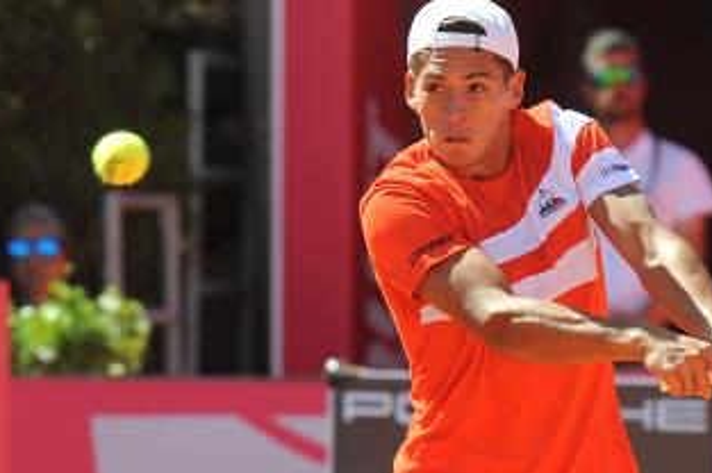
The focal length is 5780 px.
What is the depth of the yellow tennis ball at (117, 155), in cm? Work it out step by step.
Endpoints: (90, 158), (151, 158)
Physical span: about 16.1 cm
Span in pixels = 151 - 90 = 61 px
Depth = focal length * physical span / span in pixels = 5780 * 16.1 / 61 = 1525.5 cm
